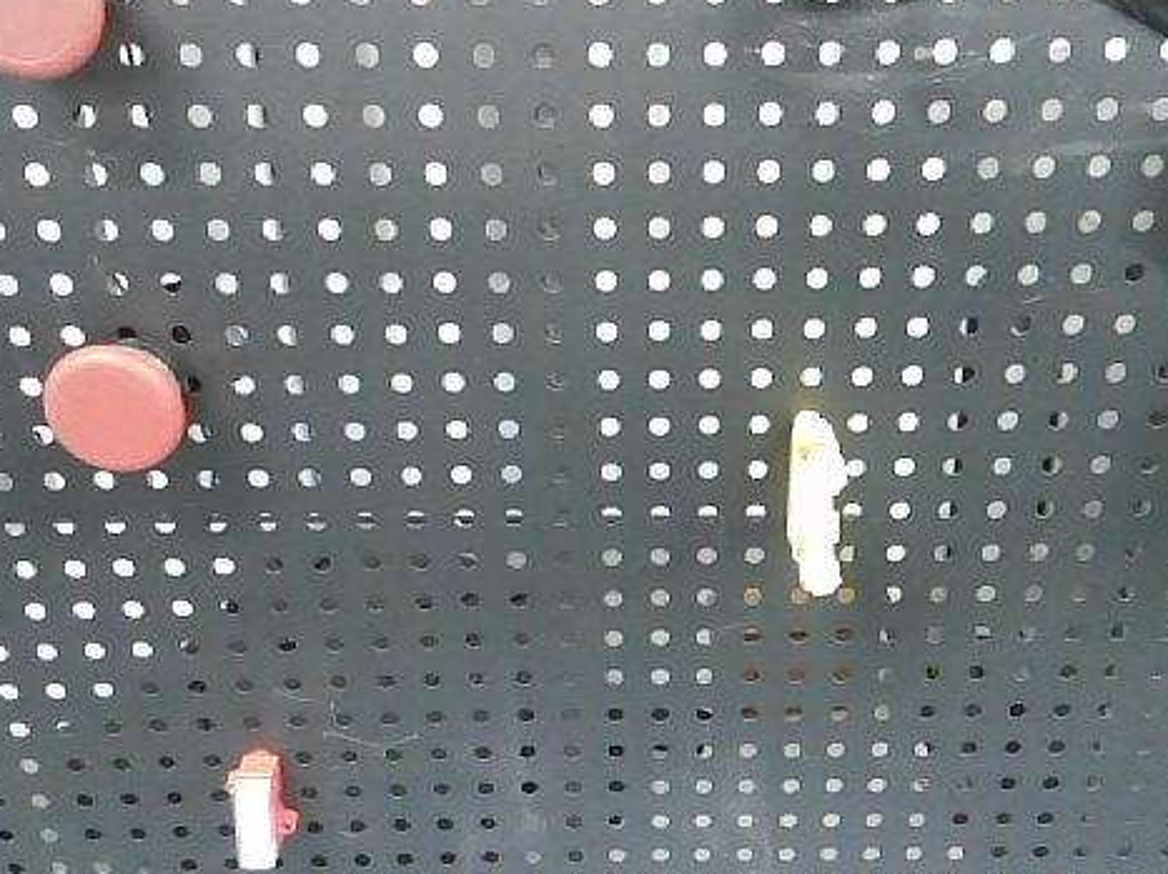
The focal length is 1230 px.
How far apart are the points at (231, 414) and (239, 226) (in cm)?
5.8
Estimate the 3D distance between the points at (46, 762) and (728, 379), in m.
0.277
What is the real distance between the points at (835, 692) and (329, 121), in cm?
24.6
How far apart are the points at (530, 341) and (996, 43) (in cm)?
15.7
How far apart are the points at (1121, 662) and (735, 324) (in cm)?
18.6
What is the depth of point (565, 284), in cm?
36.7
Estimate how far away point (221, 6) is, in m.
0.331
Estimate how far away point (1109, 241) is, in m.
0.368
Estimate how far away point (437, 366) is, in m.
0.375
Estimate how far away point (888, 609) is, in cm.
41.9
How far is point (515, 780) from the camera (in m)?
0.447
